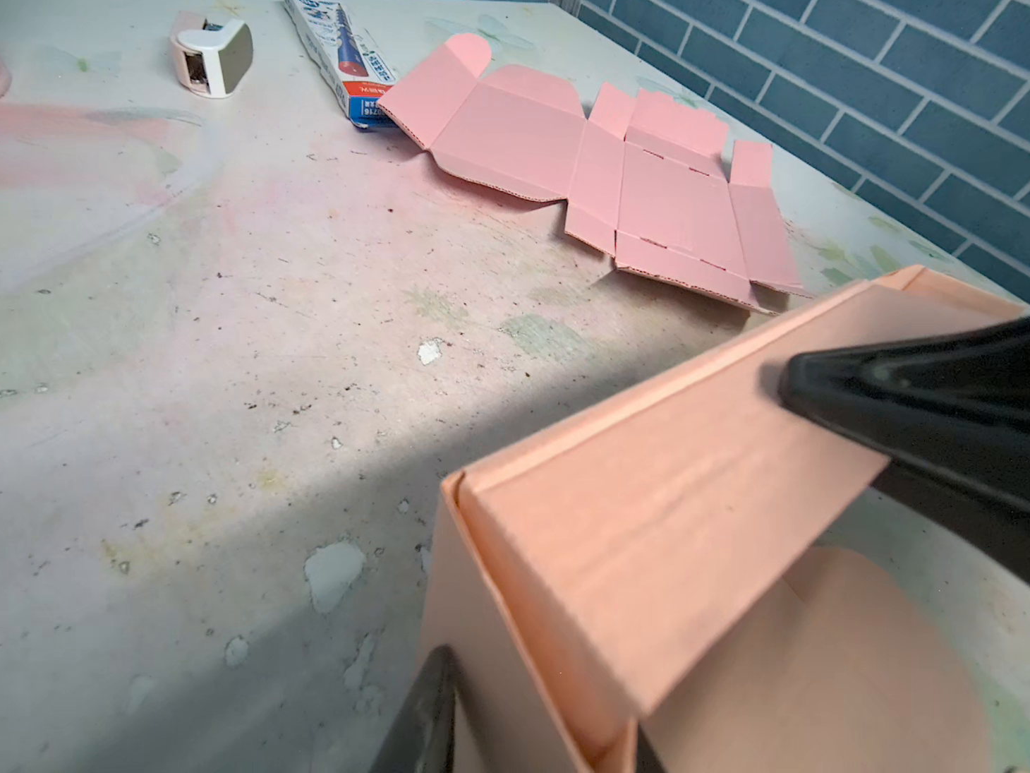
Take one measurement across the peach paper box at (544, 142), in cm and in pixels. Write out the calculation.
Actual size ≈ 32.6 cm
Edges: (395, 85), (787, 237)
Size in the image = √((787 - 395)² + (237 - 85)²) = 420 px
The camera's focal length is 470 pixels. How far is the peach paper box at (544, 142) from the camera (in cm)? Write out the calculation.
Depth = focal length × actual size / size in the image = 470 × 32.6 / 420 = 36.5 cm
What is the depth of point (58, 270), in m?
0.202
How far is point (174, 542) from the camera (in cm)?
15.2
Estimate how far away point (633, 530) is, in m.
0.073
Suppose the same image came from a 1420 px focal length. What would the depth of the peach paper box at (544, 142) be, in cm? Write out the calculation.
Depth = focal length × actual size / size in the image = 1420 × 32.6 / 420 = 110.2 cm
